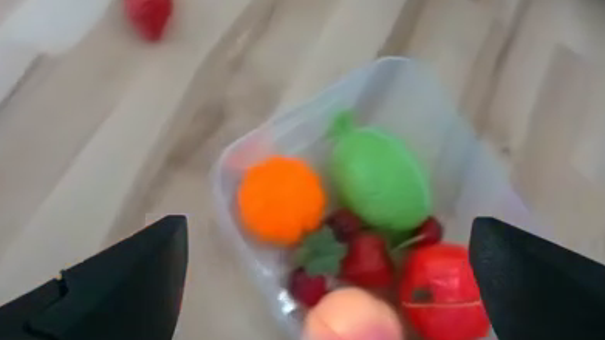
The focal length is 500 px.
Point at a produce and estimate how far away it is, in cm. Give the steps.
Position in the image: (376, 169)
Edge pixels: (332, 131), (421, 221)
Apparent size = sqrt((421 - 332)**2 + (221 - 131)**2) = 127 px
Real size ~ 7.7 cm
Distance from the camera = focal length * real size / apparent size = 500 * 7.7 / 127 = 30.3 cm
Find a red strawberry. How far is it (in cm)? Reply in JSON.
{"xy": [307, 286], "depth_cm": 29.0}
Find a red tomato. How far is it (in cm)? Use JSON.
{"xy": [444, 312], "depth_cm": 27.9}
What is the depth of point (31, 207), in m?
0.286
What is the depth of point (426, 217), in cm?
31.7
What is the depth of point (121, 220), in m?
0.297
